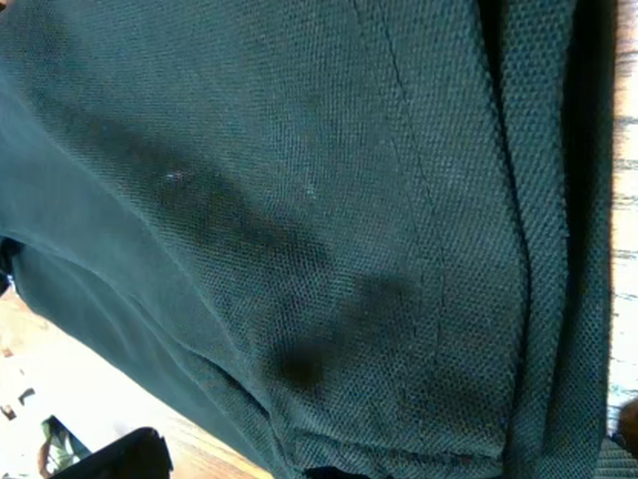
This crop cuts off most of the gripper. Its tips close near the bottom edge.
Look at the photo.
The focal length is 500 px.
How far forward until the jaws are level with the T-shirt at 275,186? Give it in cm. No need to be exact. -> around 3 cm
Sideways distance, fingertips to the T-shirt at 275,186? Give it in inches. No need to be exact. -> left: 1 in
